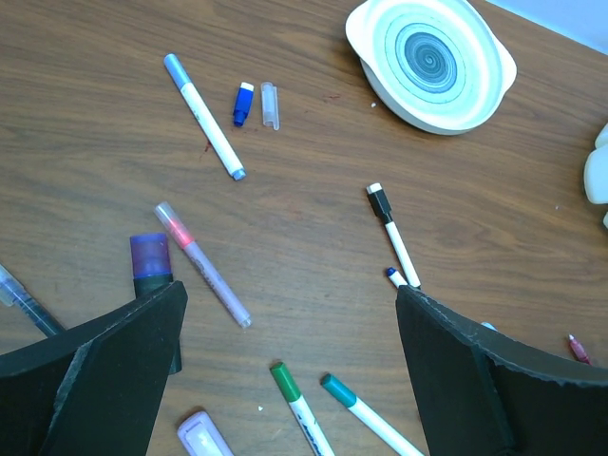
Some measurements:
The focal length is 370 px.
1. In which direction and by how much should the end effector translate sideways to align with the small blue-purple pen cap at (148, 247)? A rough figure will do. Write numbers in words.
left: four inches
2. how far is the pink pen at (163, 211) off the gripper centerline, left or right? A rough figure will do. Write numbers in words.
left: four inches
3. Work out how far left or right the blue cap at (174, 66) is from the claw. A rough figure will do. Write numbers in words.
left: four inches
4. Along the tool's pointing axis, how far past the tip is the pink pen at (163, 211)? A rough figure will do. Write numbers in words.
five inches
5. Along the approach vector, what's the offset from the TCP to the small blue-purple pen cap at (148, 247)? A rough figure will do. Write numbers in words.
four inches
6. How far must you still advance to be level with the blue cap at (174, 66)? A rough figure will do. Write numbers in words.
nine inches
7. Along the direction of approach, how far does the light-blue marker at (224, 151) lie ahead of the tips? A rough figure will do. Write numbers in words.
seven inches
